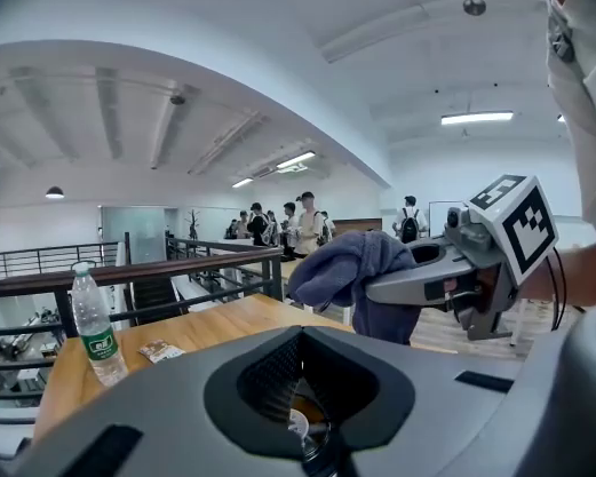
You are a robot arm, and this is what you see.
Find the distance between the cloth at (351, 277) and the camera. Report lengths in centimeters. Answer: About 14.9 centimeters.
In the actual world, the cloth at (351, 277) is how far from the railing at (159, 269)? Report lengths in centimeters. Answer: About 88.9 centimeters.
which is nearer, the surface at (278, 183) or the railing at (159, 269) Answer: The railing at (159, 269).
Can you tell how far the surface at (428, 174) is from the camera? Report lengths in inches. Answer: About 123.1 inches.
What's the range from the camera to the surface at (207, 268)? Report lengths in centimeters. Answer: About 87.0 centimeters.
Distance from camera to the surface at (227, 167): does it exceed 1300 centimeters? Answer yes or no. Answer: No.
